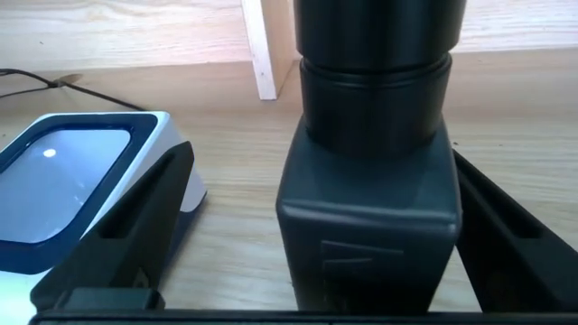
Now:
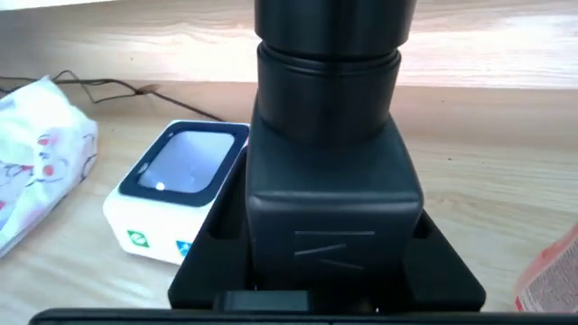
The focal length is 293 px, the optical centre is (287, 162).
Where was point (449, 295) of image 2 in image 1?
on the gripper
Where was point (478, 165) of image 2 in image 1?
[495, 151]
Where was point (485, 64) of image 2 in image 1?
[482, 23]
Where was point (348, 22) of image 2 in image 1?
on the gripper
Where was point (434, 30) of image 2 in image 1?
out of view
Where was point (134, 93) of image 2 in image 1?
[46, 86]
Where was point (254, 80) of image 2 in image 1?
[198, 62]
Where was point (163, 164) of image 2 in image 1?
[10, 186]
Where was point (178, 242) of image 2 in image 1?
out of view
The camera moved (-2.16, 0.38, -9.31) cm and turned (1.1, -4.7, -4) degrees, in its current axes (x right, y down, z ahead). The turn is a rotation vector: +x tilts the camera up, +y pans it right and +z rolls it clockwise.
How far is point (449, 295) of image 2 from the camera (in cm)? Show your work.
Match in image 1: it moves with the camera, so can't triangulate
Depth by eye ≈ 6.6 cm
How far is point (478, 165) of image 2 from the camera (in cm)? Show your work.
Match in image 1: (495, 151)
Lens distortion: small
With the camera's turn undone = (495, 151) rotated by (-1.1, 4.7, 4) degrees = (534, 172)
Shift in x = 534 - 478 = 56 px
Pixels from centre = 534 - 287 = 247 px
Depth = (focal length · move right - pixels from centre · move ahead) / shift = (293 · (-2.16) - 247 · (-9.31)) / 56 = (-632.88 - (-2299.57)) / 56 = 1666.69 / 56 = 29.8 cm
